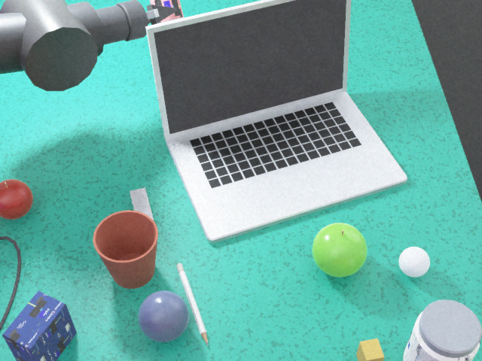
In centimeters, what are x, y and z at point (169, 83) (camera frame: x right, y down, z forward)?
(-11.3, -15.3, 107.6)

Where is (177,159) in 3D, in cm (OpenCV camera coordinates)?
(-10.4, -3.5, 111.1)

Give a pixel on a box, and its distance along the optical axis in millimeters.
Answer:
[41, 330], 837 millimeters

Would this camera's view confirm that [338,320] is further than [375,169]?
No

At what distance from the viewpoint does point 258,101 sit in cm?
116.0

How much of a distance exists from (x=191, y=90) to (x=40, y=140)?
0.277 meters

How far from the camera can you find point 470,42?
2681 millimetres

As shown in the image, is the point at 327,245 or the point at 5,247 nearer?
the point at 327,245

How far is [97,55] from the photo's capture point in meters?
1.033

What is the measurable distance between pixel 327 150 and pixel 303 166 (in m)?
0.056

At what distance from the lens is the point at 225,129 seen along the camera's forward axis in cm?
115.4

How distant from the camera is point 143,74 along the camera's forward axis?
1265mm

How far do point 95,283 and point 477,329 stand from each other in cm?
51.4

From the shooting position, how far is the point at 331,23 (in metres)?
1.117

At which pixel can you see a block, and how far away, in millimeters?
[370, 350], 861 millimeters

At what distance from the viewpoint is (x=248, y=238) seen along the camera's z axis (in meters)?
1.021

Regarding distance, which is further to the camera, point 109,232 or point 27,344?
point 109,232

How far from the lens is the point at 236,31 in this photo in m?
1.063

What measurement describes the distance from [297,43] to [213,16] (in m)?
0.161
